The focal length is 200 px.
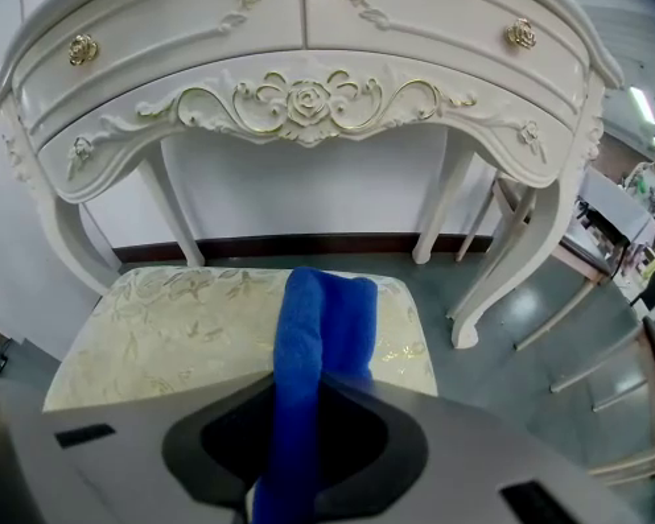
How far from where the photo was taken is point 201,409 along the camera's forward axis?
5.2 centimetres

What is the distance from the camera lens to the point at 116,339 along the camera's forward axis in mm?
105

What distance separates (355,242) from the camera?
32.25 inches

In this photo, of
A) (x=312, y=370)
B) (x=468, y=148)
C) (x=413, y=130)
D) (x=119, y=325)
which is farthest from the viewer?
(x=413, y=130)

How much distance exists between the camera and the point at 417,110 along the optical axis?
0.528ft

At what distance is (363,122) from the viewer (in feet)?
0.553

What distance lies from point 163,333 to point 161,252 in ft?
2.882

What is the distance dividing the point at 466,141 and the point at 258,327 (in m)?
0.662

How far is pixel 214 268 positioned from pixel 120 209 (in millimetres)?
860

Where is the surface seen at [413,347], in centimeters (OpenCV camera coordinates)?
(6.4, 6.1, 13.5)

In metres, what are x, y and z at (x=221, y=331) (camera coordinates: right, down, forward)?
(-0.077, 0.051, 0.127)

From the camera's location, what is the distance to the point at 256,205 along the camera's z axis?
26.31 inches

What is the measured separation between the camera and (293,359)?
0.092 meters

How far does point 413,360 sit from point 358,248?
2.393 feet

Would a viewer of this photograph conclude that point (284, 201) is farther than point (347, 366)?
Yes

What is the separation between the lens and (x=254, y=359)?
4.53 inches

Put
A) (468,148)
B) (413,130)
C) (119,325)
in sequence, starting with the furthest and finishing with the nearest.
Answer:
1. (413,130)
2. (468,148)
3. (119,325)

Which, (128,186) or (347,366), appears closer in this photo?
(347,366)

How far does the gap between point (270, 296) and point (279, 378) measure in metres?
0.078

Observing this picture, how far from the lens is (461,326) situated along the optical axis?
51.4cm

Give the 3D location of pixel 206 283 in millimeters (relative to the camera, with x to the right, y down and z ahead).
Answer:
(-110, 19, 161)

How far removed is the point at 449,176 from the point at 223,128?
63.5 cm
